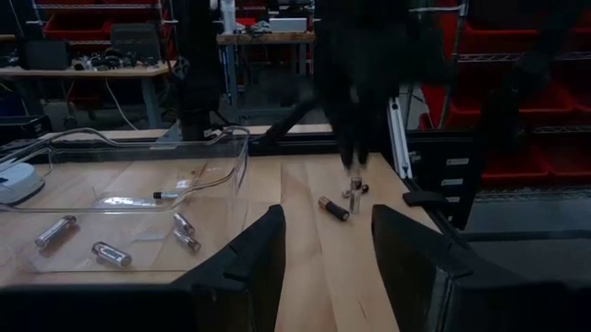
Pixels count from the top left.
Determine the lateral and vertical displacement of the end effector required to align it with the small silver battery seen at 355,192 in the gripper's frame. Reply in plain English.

The alignment correction needed for the small silver battery seen at 355,192 in the gripper's own frame is 6.7 cm right and 11.1 cm down.

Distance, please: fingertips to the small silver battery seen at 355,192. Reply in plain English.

The Euclidean distance from the gripper fingertips to the small silver battery seen at 355,192 is 29.9 cm.

